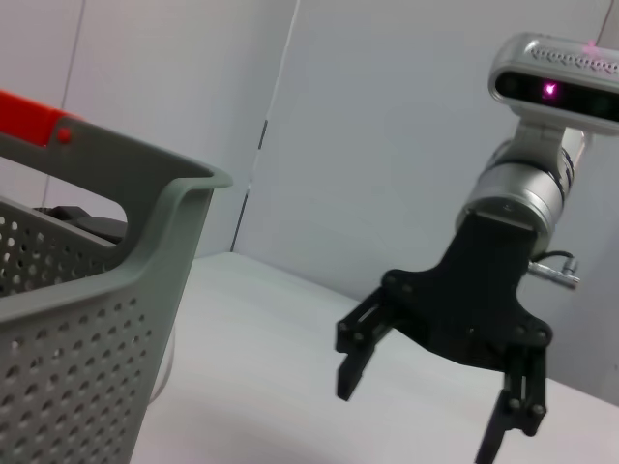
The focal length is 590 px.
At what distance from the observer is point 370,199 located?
823 mm

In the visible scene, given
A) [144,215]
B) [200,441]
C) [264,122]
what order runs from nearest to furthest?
[144,215], [200,441], [264,122]

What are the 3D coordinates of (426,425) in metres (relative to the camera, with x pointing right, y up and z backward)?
(0.106, -0.166, -0.514)

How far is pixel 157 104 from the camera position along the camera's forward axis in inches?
24.36

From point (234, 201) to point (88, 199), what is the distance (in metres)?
0.294

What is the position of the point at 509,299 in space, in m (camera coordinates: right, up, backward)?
(0.110, -0.034, -0.318)

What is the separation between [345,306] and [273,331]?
0.180m

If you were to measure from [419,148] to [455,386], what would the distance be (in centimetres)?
32.7

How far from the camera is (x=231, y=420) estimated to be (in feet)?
1.412

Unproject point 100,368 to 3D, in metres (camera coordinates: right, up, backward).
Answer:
(-0.079, -0.052, -0.232)

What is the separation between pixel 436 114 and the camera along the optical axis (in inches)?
30.96

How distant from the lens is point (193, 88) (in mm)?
670

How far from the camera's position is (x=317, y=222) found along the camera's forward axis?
848mm

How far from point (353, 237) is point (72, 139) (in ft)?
1.778

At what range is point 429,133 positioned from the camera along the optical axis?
79.1 centimetres

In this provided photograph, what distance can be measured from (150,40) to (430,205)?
418mm

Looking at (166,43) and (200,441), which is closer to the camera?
(200,441)

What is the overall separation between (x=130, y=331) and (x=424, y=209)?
613 mm

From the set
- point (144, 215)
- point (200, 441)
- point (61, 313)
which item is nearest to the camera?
point (61, 313)

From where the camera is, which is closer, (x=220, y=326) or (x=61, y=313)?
(x=61, y=313)

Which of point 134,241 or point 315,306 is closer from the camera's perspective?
point 134,241

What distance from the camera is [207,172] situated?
29.2 cm

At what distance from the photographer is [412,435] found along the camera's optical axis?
0.492 m
